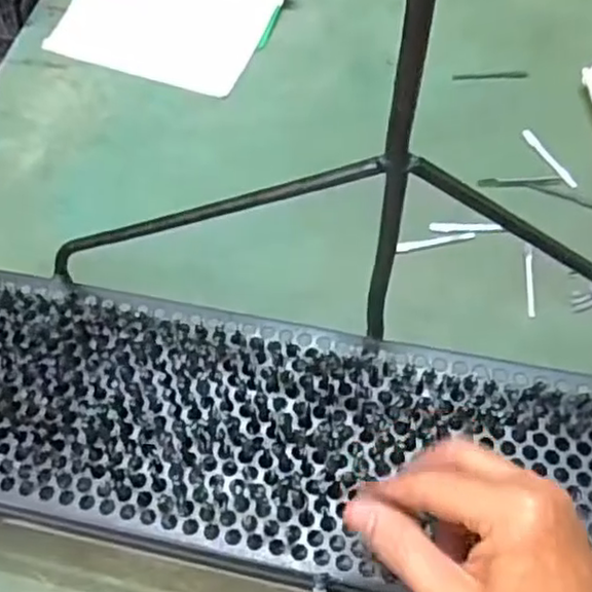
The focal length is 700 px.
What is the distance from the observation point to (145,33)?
2.239 feet

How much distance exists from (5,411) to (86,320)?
7.1cm

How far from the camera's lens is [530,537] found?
26.8 centimetres

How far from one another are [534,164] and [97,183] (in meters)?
0.372

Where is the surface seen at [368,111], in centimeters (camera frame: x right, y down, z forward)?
(6.6, -16.9, 64.0)

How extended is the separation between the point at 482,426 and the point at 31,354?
269 millimetres

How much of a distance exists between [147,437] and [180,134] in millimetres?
329

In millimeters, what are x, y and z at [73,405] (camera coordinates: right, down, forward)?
(-130, 64, 405)

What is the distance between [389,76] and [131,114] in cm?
24.0

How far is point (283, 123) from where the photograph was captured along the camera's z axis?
0.642 meters

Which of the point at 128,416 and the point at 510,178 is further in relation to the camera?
the point at 510,178

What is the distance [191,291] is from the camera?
1.767 feet

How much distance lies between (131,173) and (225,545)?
0.358 metres

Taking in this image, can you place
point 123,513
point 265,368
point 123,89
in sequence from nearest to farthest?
point 123,513 → point 265,368 → point 123,89

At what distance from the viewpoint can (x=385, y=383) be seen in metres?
0.409

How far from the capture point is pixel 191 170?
0.620 metres

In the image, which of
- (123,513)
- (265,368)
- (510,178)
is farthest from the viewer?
(510,178)

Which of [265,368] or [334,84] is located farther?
[334,84]

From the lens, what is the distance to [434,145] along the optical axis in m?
0.601

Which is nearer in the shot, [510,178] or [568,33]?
[510,178]

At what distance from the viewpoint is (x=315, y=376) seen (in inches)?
16.27

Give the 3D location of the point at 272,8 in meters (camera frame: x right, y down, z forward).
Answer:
(-0.023, -0.286, 0.691)

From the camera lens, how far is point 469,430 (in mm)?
392
